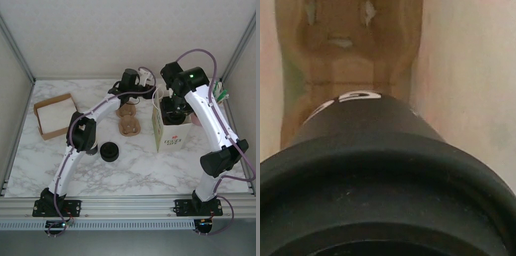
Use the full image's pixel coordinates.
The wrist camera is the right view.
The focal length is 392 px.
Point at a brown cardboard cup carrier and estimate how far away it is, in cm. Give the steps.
Position in the image: (345, 15)
Opposite edges: (278, 33), (421, 29)
Size in the image = √((421 − 278)² + (33 − 29)²) = 143 px
Physical size ≈ 10.4 cm
Distance from the camera = focal length × physical size ÷ size in the image = 392 × 10.4 ÷ 143 = 28.5 cm
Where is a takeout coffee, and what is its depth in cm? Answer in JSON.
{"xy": [370, 244], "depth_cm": 7.4}
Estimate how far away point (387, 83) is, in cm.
29.7
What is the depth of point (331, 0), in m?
0.305
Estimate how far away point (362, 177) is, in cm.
8.2
